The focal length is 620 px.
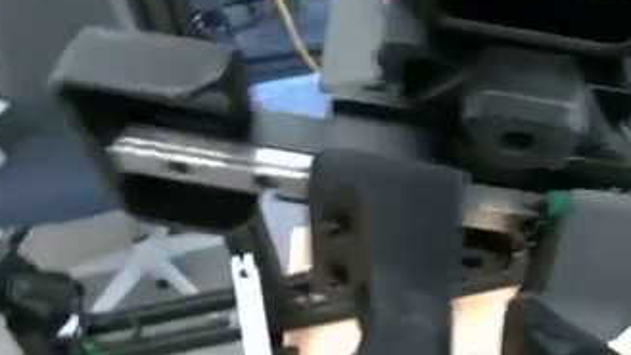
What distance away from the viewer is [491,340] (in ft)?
1.86

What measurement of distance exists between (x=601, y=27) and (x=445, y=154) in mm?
39

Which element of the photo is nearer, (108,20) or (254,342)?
(254,342)

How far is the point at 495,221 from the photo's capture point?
12.9cm

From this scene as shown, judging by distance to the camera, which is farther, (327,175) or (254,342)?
(254,342)

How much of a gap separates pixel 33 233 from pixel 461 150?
8.818 ft

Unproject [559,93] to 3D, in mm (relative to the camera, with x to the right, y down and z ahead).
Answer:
(47, -17, 116)

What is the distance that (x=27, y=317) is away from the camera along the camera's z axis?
2.152 feet

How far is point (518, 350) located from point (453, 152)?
5.0cm

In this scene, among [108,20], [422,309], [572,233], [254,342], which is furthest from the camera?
[108,20]

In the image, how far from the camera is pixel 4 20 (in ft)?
5.97

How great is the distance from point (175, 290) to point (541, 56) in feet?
6.56

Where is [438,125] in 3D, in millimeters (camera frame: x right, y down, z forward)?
(26, -11, 129)

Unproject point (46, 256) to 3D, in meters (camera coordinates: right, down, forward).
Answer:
(-0.942, 0.285, 2.369)

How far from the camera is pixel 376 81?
0.13 metres

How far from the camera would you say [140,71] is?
12.6 centimetres

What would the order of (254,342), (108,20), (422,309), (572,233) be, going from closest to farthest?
1. (422,309)
2. (572,233)
3. (254,342)
4. (108,20)

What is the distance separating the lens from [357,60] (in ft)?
0.43

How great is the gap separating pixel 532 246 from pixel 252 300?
0.49m

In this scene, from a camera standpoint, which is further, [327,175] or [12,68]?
[12,68]

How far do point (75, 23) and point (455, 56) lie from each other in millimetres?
1875

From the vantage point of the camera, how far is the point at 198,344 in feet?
2.21

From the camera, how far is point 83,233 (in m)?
2.42
